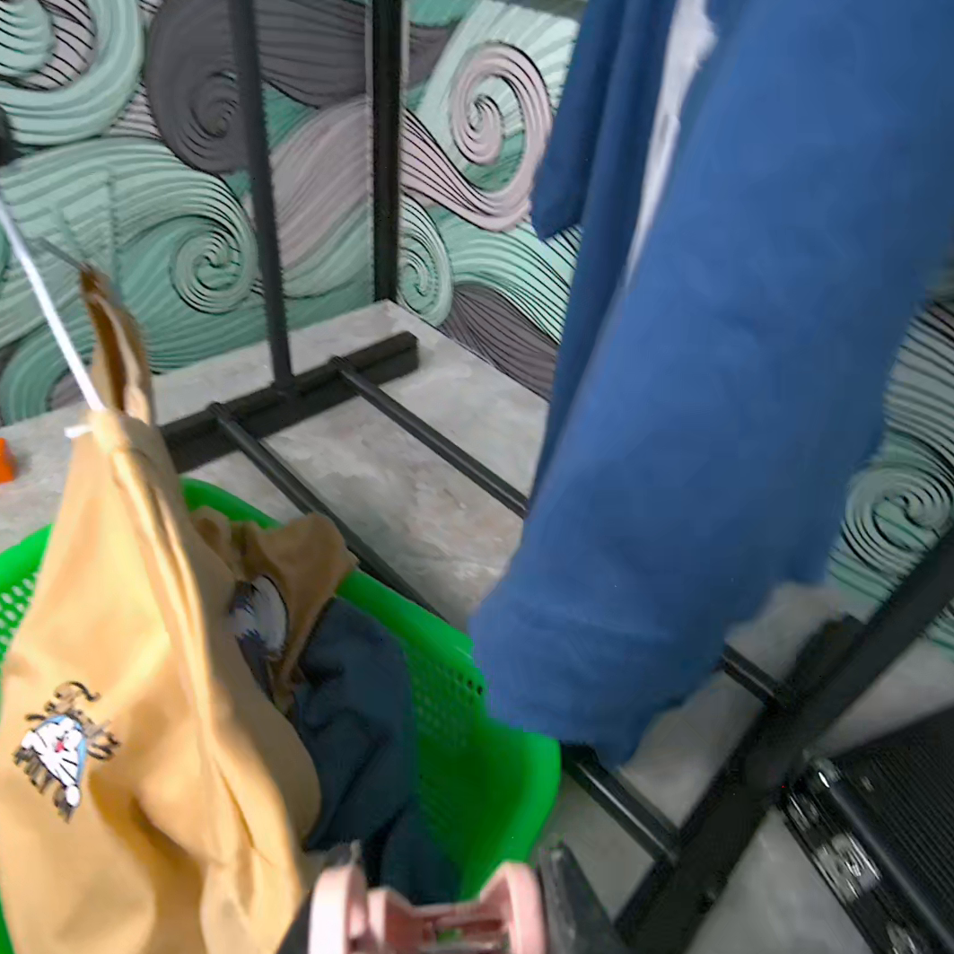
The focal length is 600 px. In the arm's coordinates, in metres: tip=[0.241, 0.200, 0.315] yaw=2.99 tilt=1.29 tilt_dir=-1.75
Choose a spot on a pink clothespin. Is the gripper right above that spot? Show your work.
Pink clothespin: pixel (424, 940)
Spot straight below the gripper: below the picture
Gap right in the picture: about -0.003 m
Gap up in the picture: about -0.011 m, ignoring height (the point only appears above the landing spot because of the viewpoint)
Picture right, in the arm's axes = (cos(yaw), sin(yaw)) = (cos(2.99), sin(2.99)) = (-0.989, 0.151)
Picture up, in the arm's axes = (-sin(yaw), cos(yaw)) = (-0.151, -0.989)
Move = gap right * picture right + gap up * picture up = -0.003 * (-0.989, 0.151) + (-0.011) * (-0.151, -0.989) = (0.005, 0.010) m
Goal = tip + move = (0.241, 0.200) + (0.005, 0.010) = (0.246, 0.210) m
Length of the move = sqrt(0.005^2 + 0.010^2) = 0.011 m
Lined up (within 0.02 m)? 0.011 < 0.02, so yes
